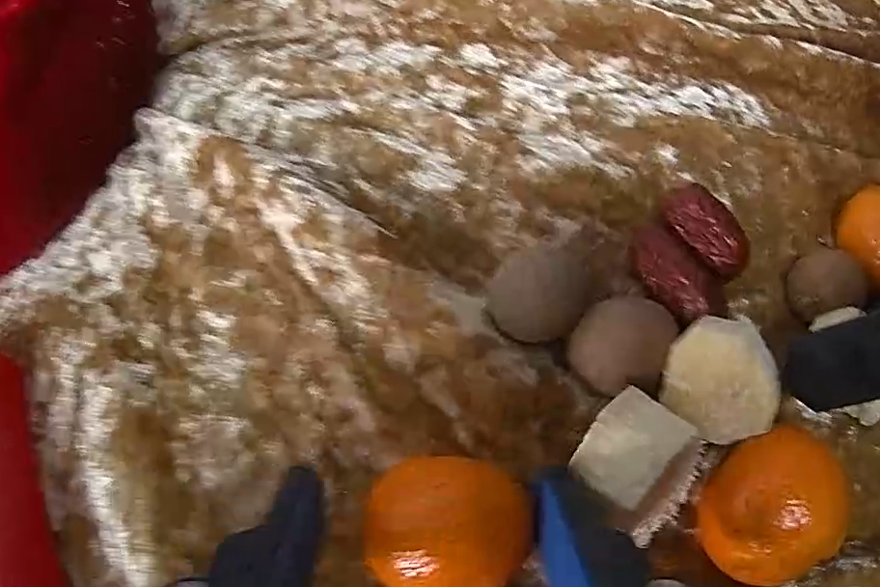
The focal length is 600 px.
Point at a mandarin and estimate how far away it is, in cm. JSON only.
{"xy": [446, 529], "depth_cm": 10.4}
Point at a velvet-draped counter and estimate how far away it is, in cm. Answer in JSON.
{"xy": [455, 126], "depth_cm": 16.7}
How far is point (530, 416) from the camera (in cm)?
13.2
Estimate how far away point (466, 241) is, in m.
0.154
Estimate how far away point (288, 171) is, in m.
0.159
